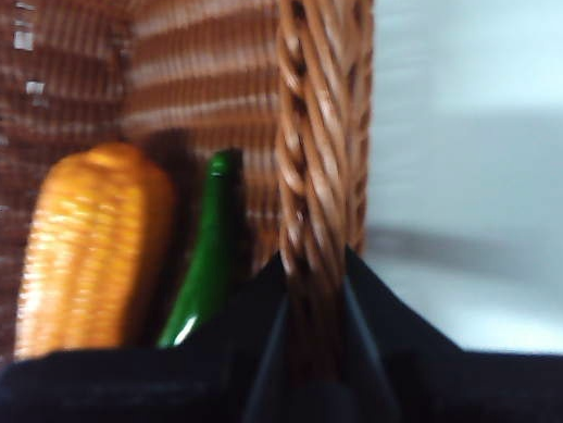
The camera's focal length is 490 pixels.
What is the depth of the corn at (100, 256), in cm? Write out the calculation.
True span ≈ 5.4 cm
Edge pixels: (27, 244), (160, 267)
Apparent span = sqrt((160 - 27)^2 + (267 - 244)^2) = 135 px
Distance = focal length * true span / apparent span = 490 * 5.4 / 135 = 19.6 cm
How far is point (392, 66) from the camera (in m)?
0.209
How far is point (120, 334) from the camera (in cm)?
20.2
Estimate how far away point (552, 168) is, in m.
0.175
